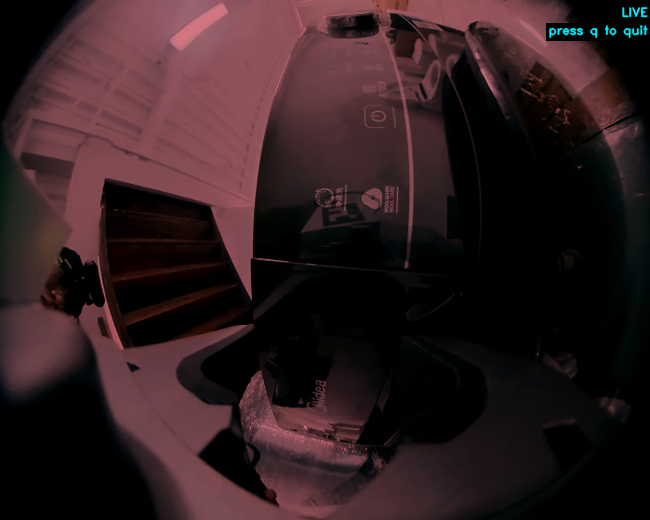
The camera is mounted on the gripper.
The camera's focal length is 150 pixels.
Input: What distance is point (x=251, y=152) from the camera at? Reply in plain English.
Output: Point (x=251, y=152) sits about 2.20 m away.
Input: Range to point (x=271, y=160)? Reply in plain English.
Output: Point (x=271, y=160) sits about 0.08 m away.
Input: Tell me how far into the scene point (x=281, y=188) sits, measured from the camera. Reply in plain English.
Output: Estimated at 0.08 m.
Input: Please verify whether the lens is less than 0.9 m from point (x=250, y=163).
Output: Nope.
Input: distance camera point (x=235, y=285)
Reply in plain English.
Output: I'd say 1.50 m.
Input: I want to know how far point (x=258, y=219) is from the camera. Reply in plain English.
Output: 0.08 m, roughly.
